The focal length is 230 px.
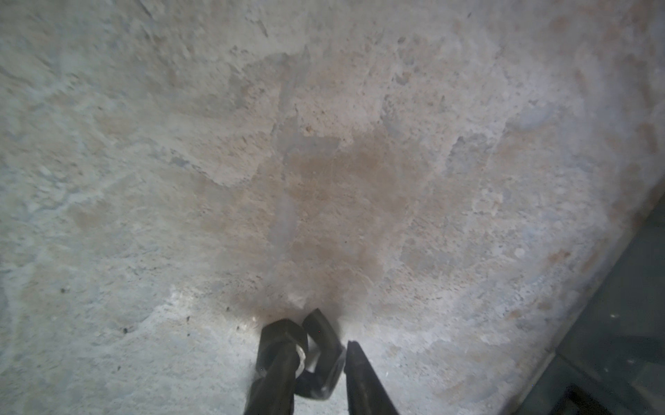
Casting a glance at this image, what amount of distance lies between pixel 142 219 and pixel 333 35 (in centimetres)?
9.5

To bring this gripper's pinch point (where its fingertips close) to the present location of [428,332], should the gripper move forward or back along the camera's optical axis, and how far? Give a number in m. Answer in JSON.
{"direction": "forward", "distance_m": 0.020}

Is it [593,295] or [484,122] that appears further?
[593,295]

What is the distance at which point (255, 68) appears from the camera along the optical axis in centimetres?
8.2

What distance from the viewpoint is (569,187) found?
0.349ft

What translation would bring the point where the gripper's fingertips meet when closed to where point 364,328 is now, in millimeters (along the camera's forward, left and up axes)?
(15, -21, 3)

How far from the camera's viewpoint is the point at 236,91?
0.272 ft

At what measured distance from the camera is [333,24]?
0.08m

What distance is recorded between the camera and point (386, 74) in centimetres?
8.7

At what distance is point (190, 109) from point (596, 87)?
164 millimetres

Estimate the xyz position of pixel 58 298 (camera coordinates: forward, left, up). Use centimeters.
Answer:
(9.0, 10.3, -2.8)

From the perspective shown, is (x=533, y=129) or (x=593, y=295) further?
(x=593, y=295)

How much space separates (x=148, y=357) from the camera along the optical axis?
100 millimetres

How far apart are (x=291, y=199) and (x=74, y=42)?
0.08 metres

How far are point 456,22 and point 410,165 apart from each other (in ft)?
0.17

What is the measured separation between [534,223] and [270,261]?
12.2 cm

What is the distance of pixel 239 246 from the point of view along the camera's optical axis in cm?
9.4

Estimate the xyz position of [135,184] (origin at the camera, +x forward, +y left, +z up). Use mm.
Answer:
(85, 68, 12)

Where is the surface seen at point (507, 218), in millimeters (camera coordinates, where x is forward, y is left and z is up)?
(106, -85, 1)

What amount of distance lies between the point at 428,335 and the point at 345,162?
89 millimetres

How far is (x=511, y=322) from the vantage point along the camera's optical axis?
0.12 meters

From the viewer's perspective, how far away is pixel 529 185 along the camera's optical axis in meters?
0.10

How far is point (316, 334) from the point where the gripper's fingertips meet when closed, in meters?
0.01

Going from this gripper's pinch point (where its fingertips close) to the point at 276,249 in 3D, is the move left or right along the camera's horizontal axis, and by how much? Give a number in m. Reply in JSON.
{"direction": "left", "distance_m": 0.018}

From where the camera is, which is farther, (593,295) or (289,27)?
(593,295)
